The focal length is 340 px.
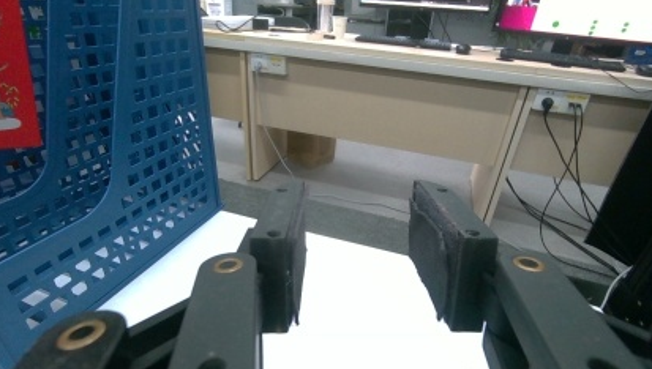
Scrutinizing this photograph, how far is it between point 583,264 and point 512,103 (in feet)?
2.456

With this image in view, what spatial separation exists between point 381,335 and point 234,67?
156.0cm

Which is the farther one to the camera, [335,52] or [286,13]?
[286,13]

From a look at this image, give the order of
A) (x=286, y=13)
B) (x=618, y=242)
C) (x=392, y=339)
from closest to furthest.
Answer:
(x=392, y=339)
(x=618, y=242)
(x=286, y=13)

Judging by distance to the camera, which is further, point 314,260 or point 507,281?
point 314,260

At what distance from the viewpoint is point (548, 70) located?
49.68 inches

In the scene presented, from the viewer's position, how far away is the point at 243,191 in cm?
179.1

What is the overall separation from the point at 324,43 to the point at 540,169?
3.436 feet

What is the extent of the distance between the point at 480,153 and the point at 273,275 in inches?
61.40

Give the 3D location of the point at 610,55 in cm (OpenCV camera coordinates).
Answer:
(123.4, -56.0, 147.4)

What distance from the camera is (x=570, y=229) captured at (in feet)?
5.377

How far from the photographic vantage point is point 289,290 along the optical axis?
0.250 ft

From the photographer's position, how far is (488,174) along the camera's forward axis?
155.4cm

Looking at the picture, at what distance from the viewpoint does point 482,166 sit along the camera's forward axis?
1.758 m

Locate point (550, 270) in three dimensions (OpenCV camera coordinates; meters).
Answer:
(0.043, 0.017, 0.065)

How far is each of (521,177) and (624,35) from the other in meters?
0.904

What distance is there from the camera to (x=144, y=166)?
1.083ft

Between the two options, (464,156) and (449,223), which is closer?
(449,223)

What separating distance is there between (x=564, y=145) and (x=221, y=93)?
5.033 feet

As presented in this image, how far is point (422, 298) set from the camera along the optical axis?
1.141 feet

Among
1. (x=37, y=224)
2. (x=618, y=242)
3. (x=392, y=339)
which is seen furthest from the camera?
(x=618, y=242)

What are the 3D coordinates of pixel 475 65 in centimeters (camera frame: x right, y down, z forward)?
(57.2, -45.6, 130.2)

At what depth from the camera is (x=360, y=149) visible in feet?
7.806
